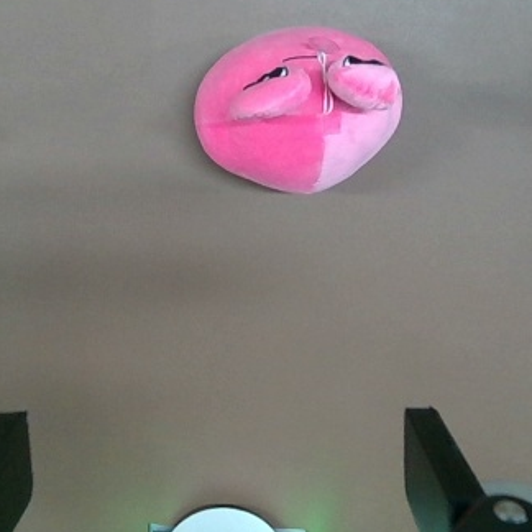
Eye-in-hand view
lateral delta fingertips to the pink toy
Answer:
Right by 0.046 m.
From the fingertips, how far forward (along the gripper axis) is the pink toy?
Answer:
Roughly 0.360 m.
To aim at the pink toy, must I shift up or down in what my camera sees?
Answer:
Up.
